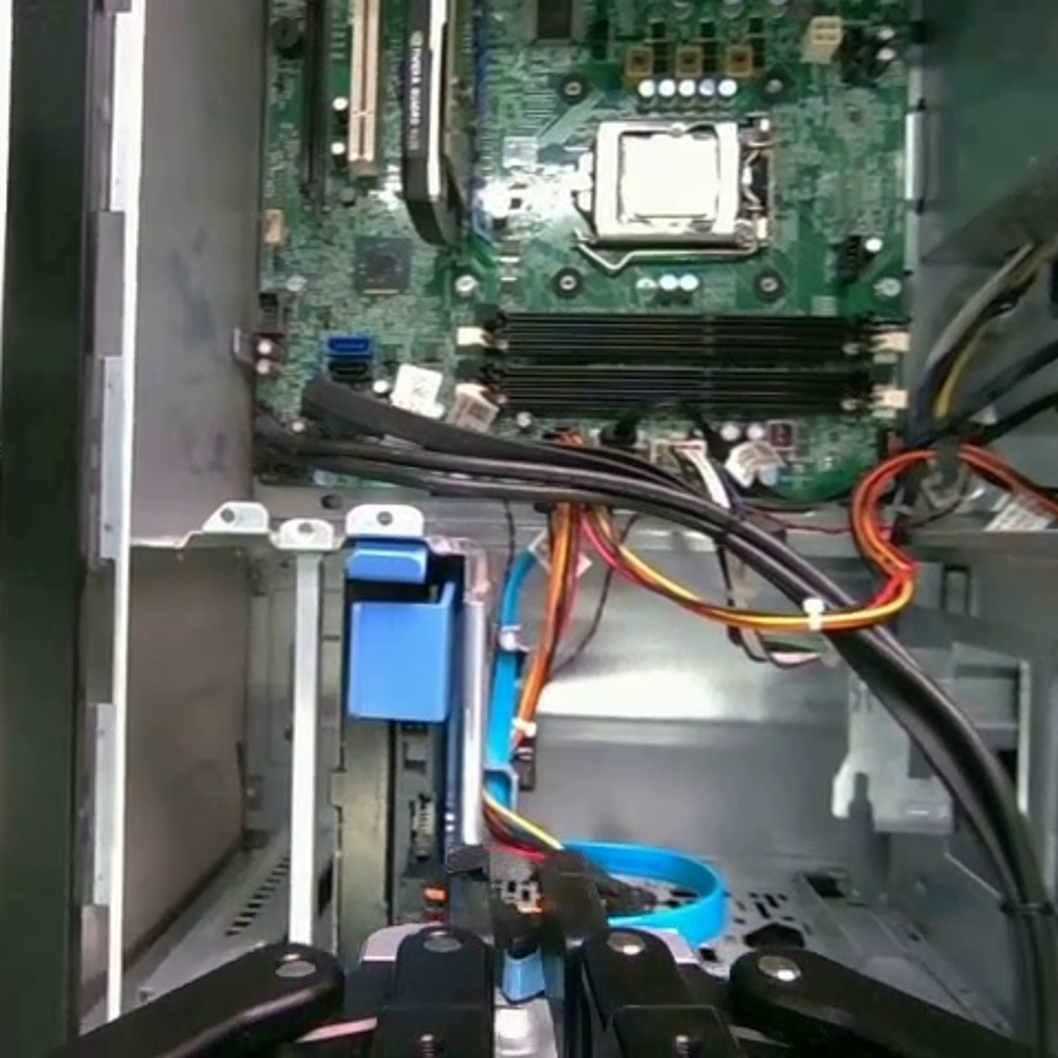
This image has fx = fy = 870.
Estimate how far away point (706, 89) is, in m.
0.33
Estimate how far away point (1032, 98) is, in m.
0.26
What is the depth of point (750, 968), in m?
0.11
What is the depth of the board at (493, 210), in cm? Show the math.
Physical size ≈ 24.5 cm
Opposite edges: (265, 210), (907, 210)
Size in pixels = 907 - 265 = 642 px
Depth = focal length * physical size / size in pixels = 870 * 24.5 / 642 = 33.2 cm
